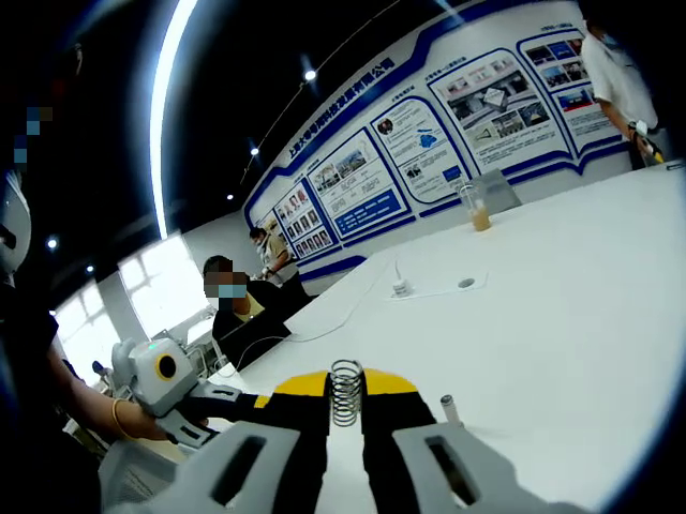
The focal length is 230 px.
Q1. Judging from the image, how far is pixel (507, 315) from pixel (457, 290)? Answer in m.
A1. Best guess: 0.168 m.

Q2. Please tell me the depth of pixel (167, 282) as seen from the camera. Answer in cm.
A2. Looks like 356.4 cm.

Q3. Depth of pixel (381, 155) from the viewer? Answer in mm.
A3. Estimated at 2192 mm.

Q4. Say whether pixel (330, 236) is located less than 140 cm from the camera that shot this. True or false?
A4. False

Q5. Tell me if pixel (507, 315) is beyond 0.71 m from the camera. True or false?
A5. False

